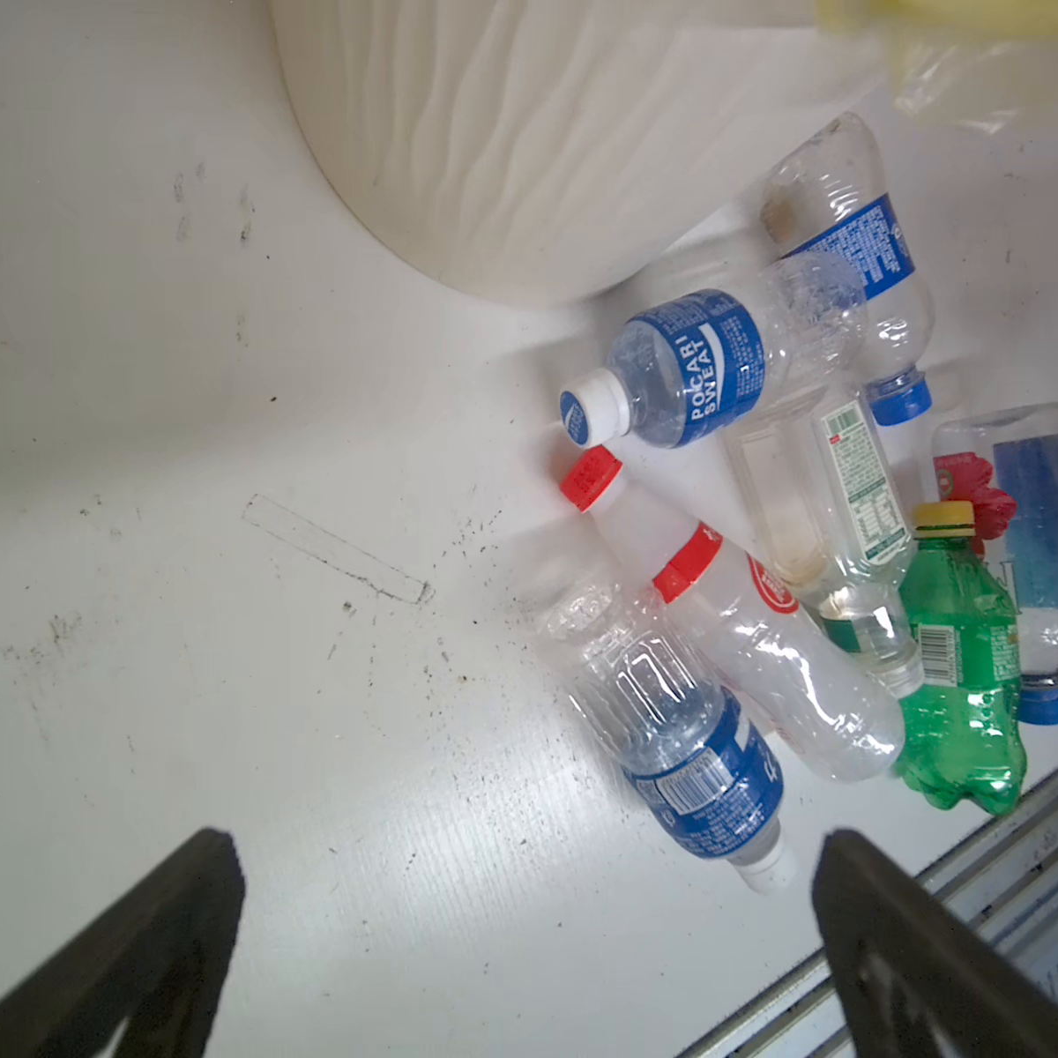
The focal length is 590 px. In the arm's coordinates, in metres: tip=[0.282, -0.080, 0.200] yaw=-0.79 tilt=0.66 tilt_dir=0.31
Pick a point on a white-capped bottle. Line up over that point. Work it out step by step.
White-capped bottle: pixel (694, 368)
Where the gripper would land: (393, 692)
Offset right in the image ≈ 0.117 m
Offset up in the image ≈ 0.132 m
Image right, in the arm's axes = (cos(yaw), sin(yaw)) = (cos(-0.79), sin(-0.79)) = (0.704, -0.710)
Image up, in the arm's axes = (-sin(yaw), cos(yaw)) = (0.710, 0.704)
Move = offset right × image right + offset up × image up = 0.117 × (0.704, -0.710) + 0.132 × (0.710, 0.704) = (0.176, 0.010) m
New position = tip + move = (0.282, -0.080) + (0.176, 0.010) = (0.458, -0.070) m
Distance to move = √(0.176² + 0.010²) = 0.176 m
Lined up before the move (within 0.02 m)? 0.176 ≥ 0.02, so no
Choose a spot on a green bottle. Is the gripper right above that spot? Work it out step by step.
Green bottle: pixel (958, 677)
Where the gripper would land: (393, 692)
Offset right in the image ≈ 0.292 m
Offset up in the image ≈ -0.001 m
Image right, in the arm's axes = (cos(yaw), sin(yaw)) = (cos(-0.79), sin(-0.79)) = (0.704, -0.710)
Image up, in the arm's axes = (-sin(yaw), cos(yaw)) = (0.710, 0.704)
Move = offset right × image right + offset up × image up = 0.292 × (0.704, -0.710) + (-0.001) × (0.710, 0.704) = (0.205, -0.208) m
New position = tip + move = (0.282, -0.080) + (0.205, -0.208) = (0.487, -0.288) m
Distance to move = √(0.205² + (-0.208)²) = 0.292 m
Lined up (within 0.02 m)? 0.292 ≥ 0.02, so no
